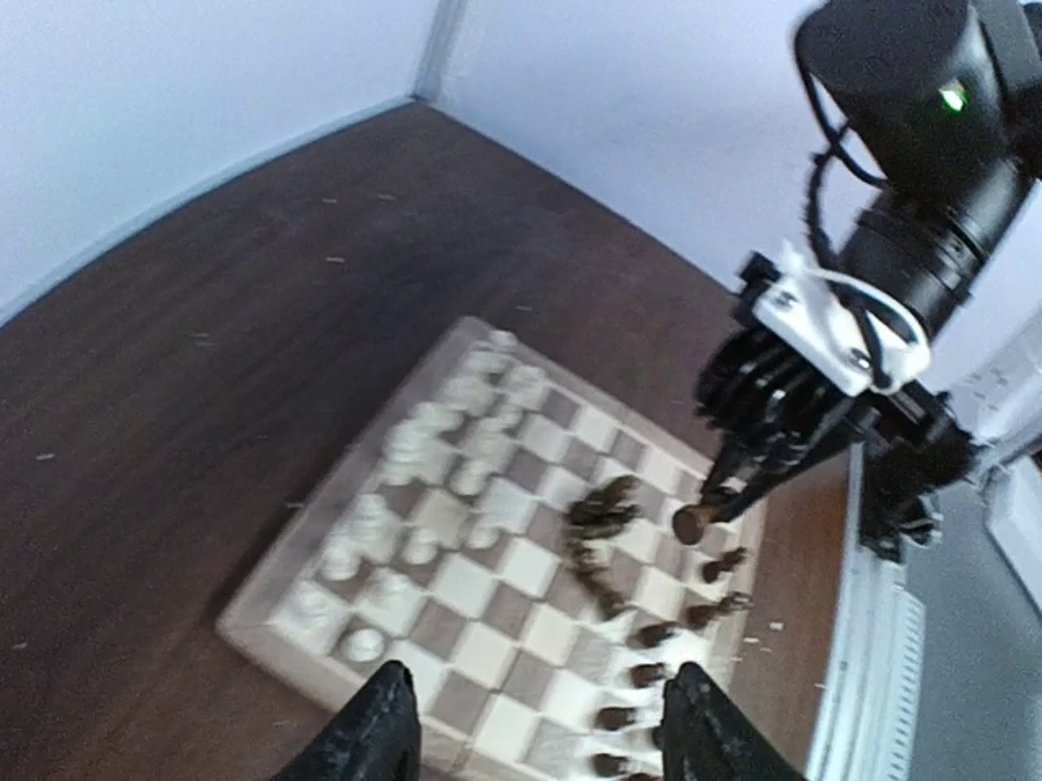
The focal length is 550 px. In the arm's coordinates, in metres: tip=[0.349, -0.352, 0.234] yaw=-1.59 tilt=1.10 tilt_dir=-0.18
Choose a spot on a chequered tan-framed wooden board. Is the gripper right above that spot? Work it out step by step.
Chequered tan-framed wooden board: pixel (512, 654)
Going straight down, the gripper lands at: (415, 735)
Error right in the image ≈ 0.048 m
Error up in the image ≈ 0.049 m
Image right, in the arm's axes = (cos(yaw), sin(yaw)) = (cos(-1.59), sin(-1.59)) = (-0.019, -1.000)
Image up, in the arm's axes = (-sin(yaw), cos(yaw)) = (1.000, -0.019)
Move = error right * image right + error up * image up = 0.048 * (-0.019, -1.000) + 0.049 * (1.000, -0.019) = (0.048, -0.049) m
Target = tip + move = (0.349, -0.352) + (0.048, -0.049) = (0.397, -0.401) m
Length of the move = sqrt(0.048^2 + (-0.049)^2) = 0.069 m
Lined up (within 0.02 m)? 0.069 >= 0.02, so no
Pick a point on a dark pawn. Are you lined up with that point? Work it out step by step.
Dark pawn: pixel (612, 719)
Going straight down, the gripper lands at: (415, 735)
Error right in the image ≈ 0.108 m
Error up in the image ≈ 0.012 m
Image right, in the arm's axes = (cos(yaw), sin(yaw)) = (cos(-1.59), sin(-1.59)) = (-0.019, -1.000)
Image up, in the arm's axes = (-sin(yaw), cos(yaw)) = (1.000, -0.019)
Move = error right * image right + error up * image up = 0.108 * (-0.019, -1.000) + 0.012 * (1.000, -0.019) = (0.010, -0.108) m
Target = tip + move = (0.349, -0.352) + (0.010, -0.108) = (0.359, -0.460) m
Length of the move = sqrt(0.010^2 + (-0.108)^2) = 0.108 m
Lined up (within 0.02 m)? 0.108 >= 0.02, so no
